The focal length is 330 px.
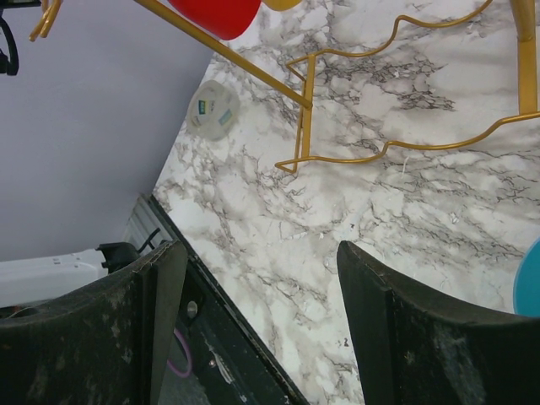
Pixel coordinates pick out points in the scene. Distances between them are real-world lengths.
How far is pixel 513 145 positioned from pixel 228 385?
48.1 centimetres

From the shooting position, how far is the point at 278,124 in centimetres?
53.7

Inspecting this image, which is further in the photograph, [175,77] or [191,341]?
[175,77]

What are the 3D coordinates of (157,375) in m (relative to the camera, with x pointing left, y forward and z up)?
(0.039, 0.111, -0.058)

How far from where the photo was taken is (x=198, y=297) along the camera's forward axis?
59.0 centimetres

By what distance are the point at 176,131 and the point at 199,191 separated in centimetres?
23.8

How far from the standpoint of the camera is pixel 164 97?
2.495 ft

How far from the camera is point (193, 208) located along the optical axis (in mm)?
663

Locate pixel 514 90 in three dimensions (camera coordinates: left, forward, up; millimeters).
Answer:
(-234, 316, 111)

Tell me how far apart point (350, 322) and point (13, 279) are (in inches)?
19.99

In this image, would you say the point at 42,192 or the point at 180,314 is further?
the point at 42,192

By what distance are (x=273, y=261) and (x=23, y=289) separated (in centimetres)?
35.5

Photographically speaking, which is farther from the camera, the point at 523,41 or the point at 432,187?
the point at 432,187

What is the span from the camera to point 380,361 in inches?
3.48

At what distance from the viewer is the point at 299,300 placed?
44.1cm

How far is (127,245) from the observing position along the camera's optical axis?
59.2cm

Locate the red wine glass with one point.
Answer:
(215,15)

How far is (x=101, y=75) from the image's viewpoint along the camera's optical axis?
2.191 ft
